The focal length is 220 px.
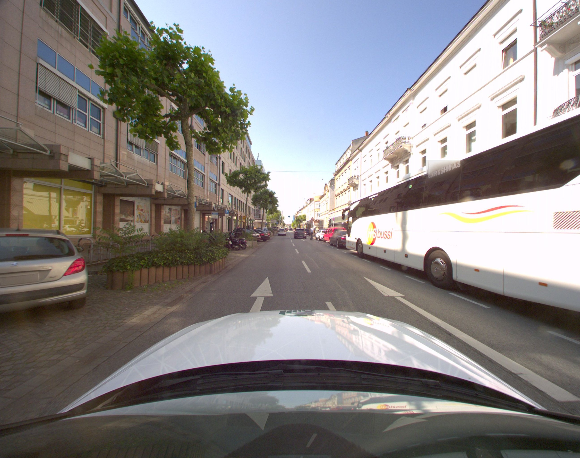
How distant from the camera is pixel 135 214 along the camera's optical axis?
17.0 meters

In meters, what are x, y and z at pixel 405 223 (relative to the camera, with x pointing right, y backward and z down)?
(3.86, -7.51, -0.15)

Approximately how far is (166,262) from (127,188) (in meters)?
10.2

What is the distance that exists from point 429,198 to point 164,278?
26.4 feet

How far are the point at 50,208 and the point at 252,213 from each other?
6527cm

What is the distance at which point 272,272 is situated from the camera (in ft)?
24.9

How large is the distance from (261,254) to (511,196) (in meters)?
11.1

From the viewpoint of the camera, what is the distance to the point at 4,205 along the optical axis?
9129mm

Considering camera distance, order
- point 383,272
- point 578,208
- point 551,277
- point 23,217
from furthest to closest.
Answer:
point 23,217
point 383,272
point 551,277
point 578,208

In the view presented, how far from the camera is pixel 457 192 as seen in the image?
5279 millimetres

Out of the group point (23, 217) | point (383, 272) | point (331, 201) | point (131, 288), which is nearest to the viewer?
point (131, 288)

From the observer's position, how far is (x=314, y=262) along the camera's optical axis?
32.0ft

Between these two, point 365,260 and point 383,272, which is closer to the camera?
point 383,272

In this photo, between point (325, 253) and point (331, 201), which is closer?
point (325, 253)

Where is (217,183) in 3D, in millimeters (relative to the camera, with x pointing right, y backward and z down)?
(-12236, -34577, -7002)

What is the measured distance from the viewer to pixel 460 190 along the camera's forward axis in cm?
524

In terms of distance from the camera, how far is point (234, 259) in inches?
431

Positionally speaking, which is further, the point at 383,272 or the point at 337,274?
the point at 383,272

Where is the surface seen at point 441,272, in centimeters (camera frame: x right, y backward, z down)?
(415, -611, 126)

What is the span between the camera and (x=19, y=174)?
30.1 ft

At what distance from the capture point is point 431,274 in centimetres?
620

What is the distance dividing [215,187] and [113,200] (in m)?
20.7

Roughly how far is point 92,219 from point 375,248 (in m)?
16.3
